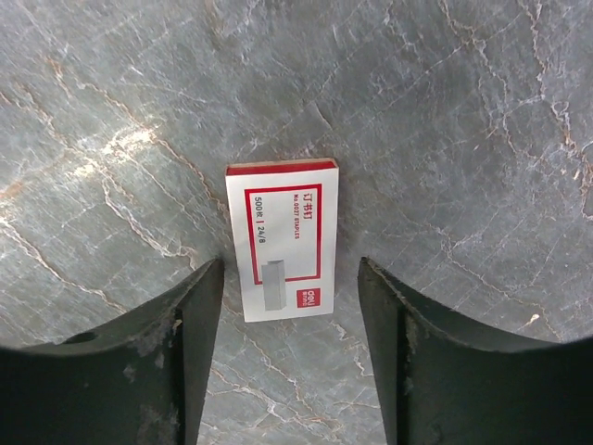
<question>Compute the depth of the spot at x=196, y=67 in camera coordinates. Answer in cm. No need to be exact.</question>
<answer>11 centimetres.</answer>
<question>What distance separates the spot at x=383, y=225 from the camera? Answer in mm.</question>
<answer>152 millimetres.</answer>
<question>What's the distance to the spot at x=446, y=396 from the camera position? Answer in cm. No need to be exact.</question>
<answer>6 centimetres.</answer>
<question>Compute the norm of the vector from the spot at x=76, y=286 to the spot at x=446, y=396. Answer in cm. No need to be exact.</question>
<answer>15 centimetres.</answer>
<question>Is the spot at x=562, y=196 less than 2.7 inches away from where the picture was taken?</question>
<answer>Nope.</answer>
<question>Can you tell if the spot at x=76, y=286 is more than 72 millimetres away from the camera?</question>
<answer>Yep.</answer>
